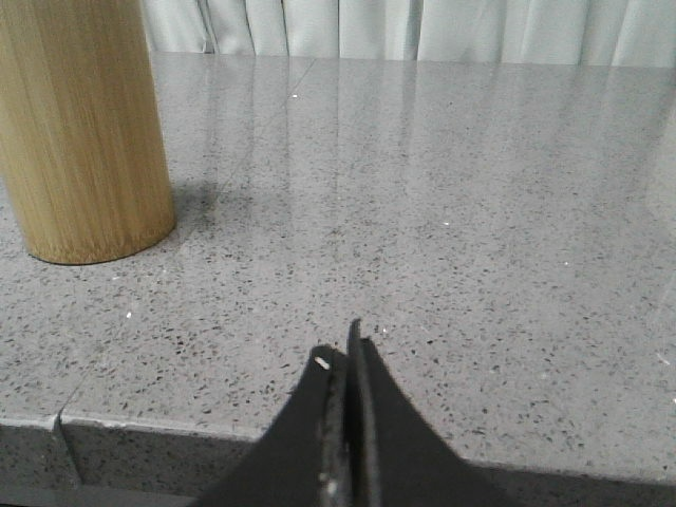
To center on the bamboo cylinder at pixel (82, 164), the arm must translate left.
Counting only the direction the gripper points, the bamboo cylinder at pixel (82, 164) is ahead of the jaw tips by 144 mm.
